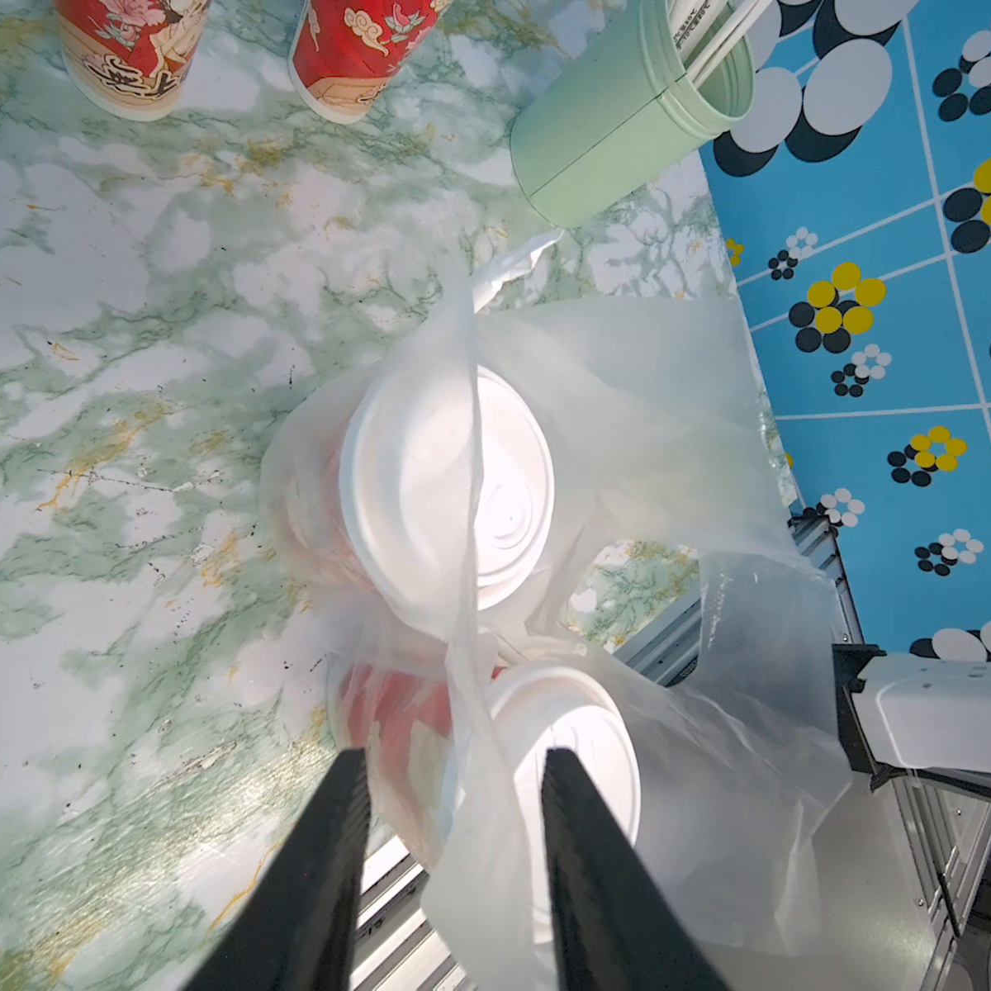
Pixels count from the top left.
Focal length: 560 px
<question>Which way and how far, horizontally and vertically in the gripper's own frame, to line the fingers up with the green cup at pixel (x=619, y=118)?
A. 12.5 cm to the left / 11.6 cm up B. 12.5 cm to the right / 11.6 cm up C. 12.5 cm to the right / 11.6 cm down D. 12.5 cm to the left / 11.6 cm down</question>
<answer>B.</answer>
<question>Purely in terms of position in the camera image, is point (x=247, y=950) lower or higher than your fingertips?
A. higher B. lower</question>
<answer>B.</answer>
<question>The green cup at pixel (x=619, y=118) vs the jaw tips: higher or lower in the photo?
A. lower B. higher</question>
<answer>B.</answer>
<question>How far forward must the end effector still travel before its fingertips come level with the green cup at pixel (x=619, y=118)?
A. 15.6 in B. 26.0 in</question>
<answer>A.</answer>
